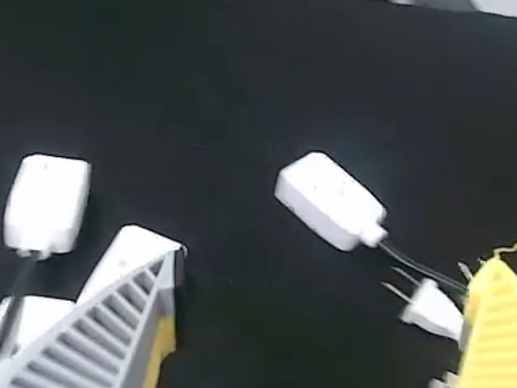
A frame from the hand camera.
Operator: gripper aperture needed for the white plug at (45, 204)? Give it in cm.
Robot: 3.3cm, roughly.
